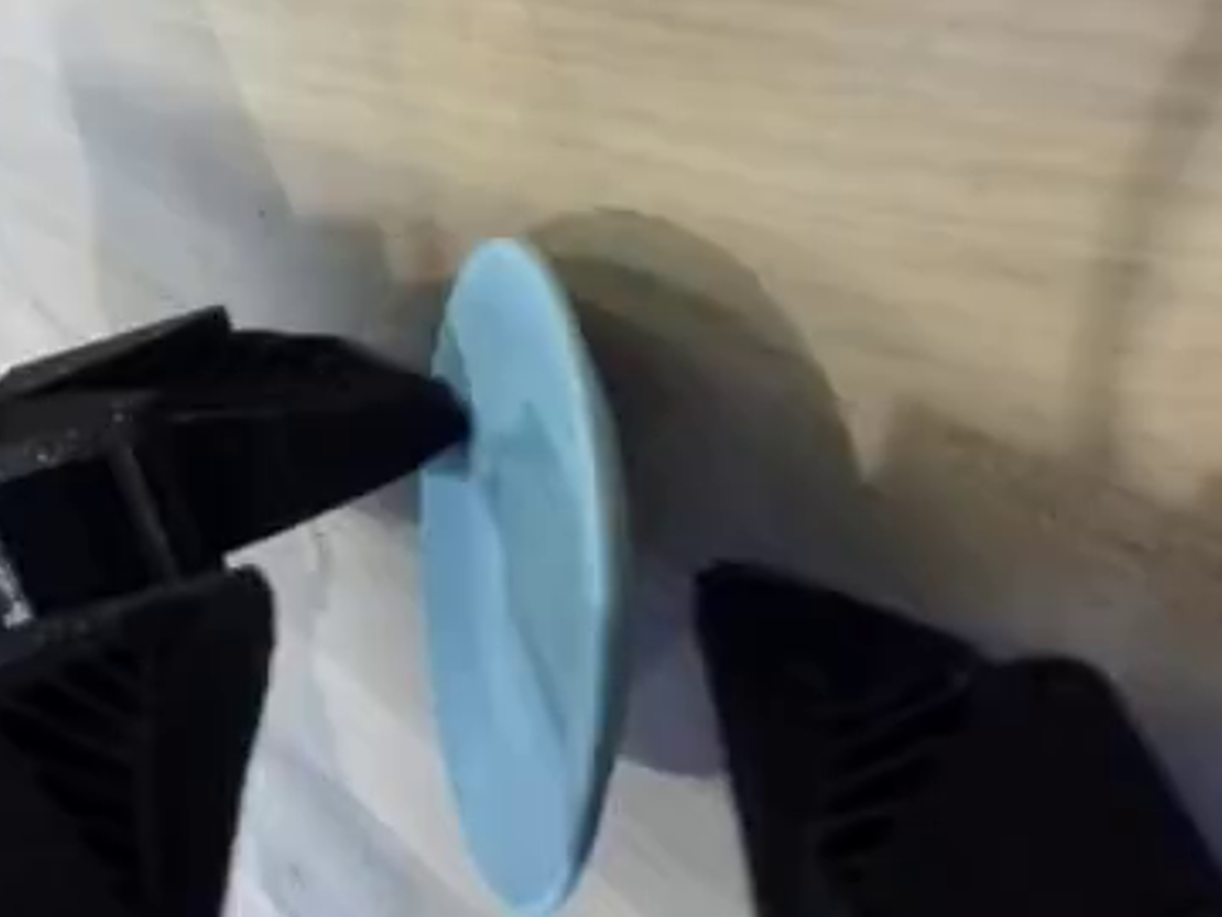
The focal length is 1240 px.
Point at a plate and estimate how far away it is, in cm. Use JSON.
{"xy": [527, 623], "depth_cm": 22.7}
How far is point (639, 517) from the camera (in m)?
0.227
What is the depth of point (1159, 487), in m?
0.152
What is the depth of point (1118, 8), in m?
0.138
